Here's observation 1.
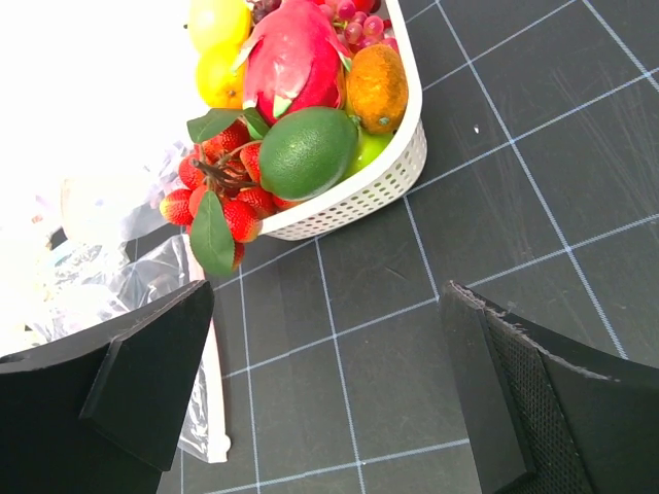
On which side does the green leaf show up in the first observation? Left.
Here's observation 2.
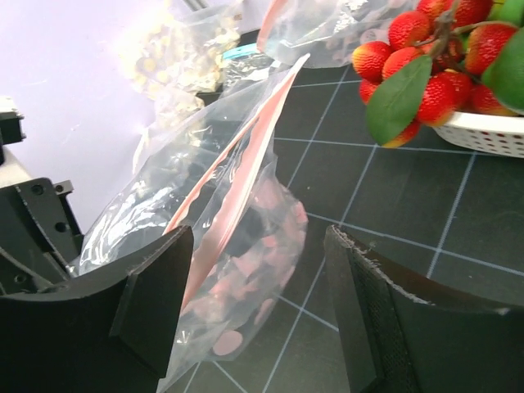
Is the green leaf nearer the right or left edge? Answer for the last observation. Right.
